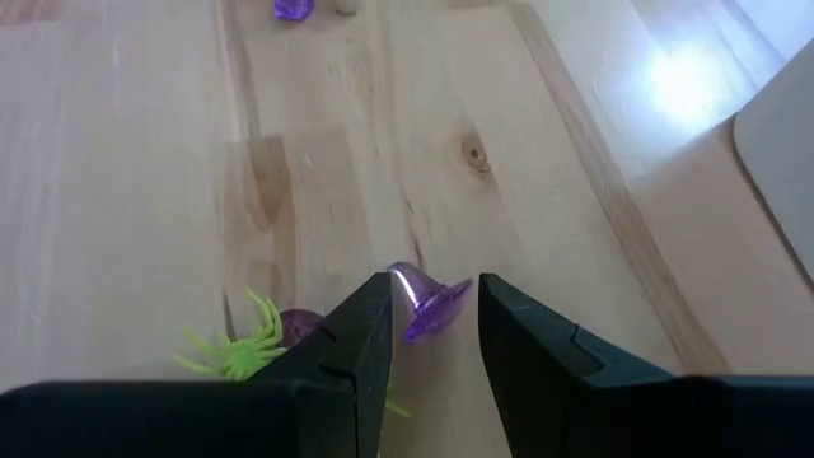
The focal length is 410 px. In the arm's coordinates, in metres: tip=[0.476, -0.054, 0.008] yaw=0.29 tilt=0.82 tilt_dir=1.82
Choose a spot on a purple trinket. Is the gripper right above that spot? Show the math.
Purple trinket: at (433, 305)
Where the gripper would land: (442, 304)
Offset right in the picture ≈ -0.003 m
Offset up in the picture ≈ 0.000 m
Picture right, in the arm's axes = (cos(yaw), sin(yaw)) = (cos(0.29), sin(0.29)) = (0.958, 0.286)
Picture up, in the arm's axes = (-sin(yaw), cos(yaw)) = (-0.286, 0.958)
Move = offset right · picture right + offset up · picture up = -0.003 · (0.958, 0.286) + 0.000 · (-0.286, 0.958) = (-0.003, -0.001) m
Target = tip + move = (0.476, -0.054) + (-0.003, -0.001) = (0.473, -0.055) m
Length of the move = √((-0.003)² + (-0.001)²) = 0.003 m
Lined up (within 0.02 m)? 0.003 < 0.02, so yes
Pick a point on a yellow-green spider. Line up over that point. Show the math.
Yellow-green spider: at (242, 346)
Where the gripper would land: (442, 304)
Offset right in the picture ≈ -0.053 m
Offset up in the picture ≈ -0.012 m
Picture right, in the arm's axes = (cos(yaw), sin(yaw)) = (cos(0.29), sin(0.29)) = (0.958, 0.286)
Picture up, in the arm's axes = (-sin(yaw), cos(yaw)) = (-0.286, 0.958)
Move = offset right · picture right + offset up · picture up = -0.053 · (0.958, 0.286) + (-0.012) · (-0.286, 0.958) = (-0.047, -0.027) m
Target = tip + move = (0.476, -0.054) + (-0.047, -0.027) = (0.429, -0.081) m
Length of the move = √((-0.047)² + (-0.027)²) = 0.054 m
Already lined up (within 0.02 m)? 0.054 ≥ 0.02, so no
